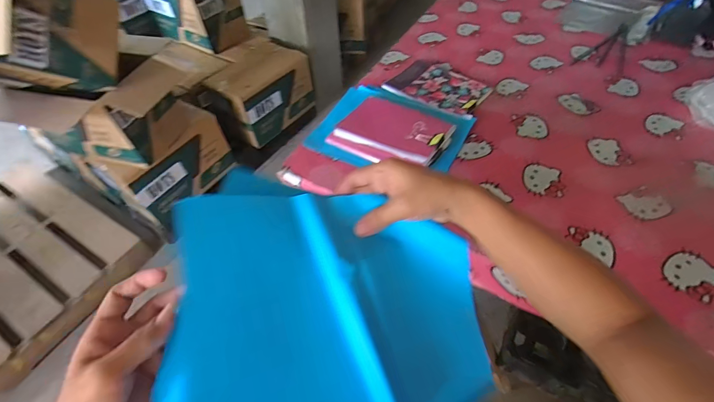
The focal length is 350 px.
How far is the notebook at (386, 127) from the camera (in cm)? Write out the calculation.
Edges: (348, 114), (446, 147)
True size ≈ 21.4 cm
Size in pixels = √((446 − 348)² + (147 − 114)²) = 103 px
Depth = focal length × true size ÷ size in pixels = 350 × 21.4 ÷ 103 = 72.7 cm
